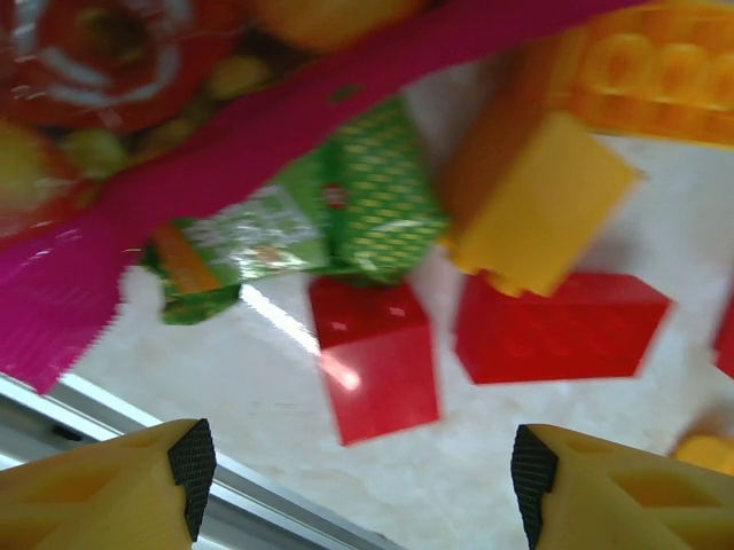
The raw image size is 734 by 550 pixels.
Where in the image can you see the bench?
(265, 425)

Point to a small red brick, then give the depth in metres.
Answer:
(379, 359), 0.120 metres

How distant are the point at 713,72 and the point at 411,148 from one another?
3.02 inches

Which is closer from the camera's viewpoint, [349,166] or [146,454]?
[146,454]

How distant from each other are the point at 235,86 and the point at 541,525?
3.86 inches

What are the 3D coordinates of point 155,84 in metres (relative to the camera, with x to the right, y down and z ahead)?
(-0.033, -0.032, 0.073)

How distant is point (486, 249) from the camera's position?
11.1 cm

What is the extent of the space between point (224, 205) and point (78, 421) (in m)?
0.133

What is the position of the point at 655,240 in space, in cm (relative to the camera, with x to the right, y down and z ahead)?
(10.6, -1.4, 15.9)

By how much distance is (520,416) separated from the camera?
7.51 inches

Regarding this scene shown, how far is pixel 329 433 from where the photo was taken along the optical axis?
6.83 inches

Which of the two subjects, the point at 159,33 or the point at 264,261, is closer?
the point at 159,33

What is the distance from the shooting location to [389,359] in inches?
4.75

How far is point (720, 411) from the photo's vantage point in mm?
218

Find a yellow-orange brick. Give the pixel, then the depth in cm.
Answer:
(533, 201), 10.6 cm

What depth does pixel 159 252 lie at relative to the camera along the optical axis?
109 mm

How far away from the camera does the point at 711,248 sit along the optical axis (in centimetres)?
16.6

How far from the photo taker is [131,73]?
71 mm

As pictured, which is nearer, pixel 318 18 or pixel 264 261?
pixel 318 18

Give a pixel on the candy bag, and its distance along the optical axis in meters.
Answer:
(104, 219), 0.087 meters

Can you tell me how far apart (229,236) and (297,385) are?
70mm
